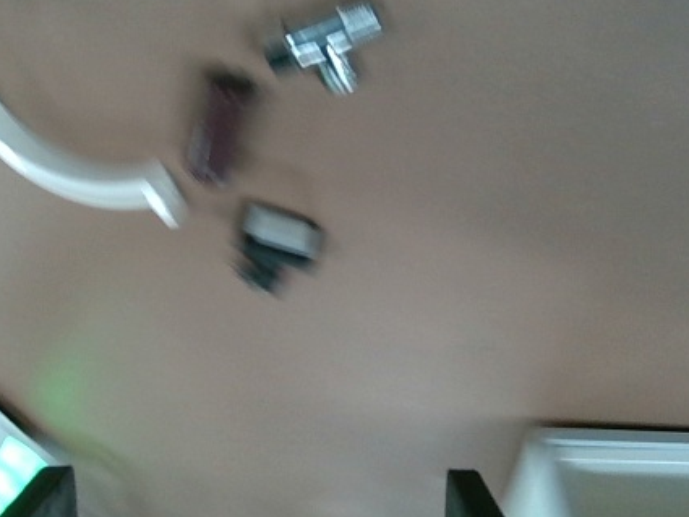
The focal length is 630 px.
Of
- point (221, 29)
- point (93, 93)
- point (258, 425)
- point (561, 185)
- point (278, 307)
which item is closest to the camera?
point (221, 29)

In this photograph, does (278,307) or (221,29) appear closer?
(221,29)

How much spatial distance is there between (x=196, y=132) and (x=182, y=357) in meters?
0.211

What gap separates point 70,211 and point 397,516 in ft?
1.484

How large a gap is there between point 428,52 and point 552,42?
2.41 inches

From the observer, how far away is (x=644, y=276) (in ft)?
1.401

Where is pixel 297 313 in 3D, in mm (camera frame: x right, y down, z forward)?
(-35, 40, 460)

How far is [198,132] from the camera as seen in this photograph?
14.14 inches

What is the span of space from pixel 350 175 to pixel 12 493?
1.410ft

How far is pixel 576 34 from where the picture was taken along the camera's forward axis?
12.70 inches

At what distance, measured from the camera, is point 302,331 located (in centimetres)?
47.2

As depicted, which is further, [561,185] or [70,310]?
[70,310]

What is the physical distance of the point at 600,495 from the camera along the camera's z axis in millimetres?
510

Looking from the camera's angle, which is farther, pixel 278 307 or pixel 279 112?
pixel 278 307

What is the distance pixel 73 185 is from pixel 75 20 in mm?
98

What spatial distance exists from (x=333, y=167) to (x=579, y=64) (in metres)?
0.143

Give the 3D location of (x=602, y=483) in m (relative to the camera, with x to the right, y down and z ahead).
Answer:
(0.209, 0.184, 0.523)

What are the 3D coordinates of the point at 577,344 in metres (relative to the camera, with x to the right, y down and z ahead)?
(0.170, 0.063, 0.472)

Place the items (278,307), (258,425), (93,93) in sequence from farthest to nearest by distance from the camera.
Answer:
1. (258,425)
2. (278,307)
3. (93,93)

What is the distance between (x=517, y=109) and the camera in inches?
13.77

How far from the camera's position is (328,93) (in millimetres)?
346

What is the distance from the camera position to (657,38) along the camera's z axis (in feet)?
1.059

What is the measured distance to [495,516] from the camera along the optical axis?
12.9 centimetres
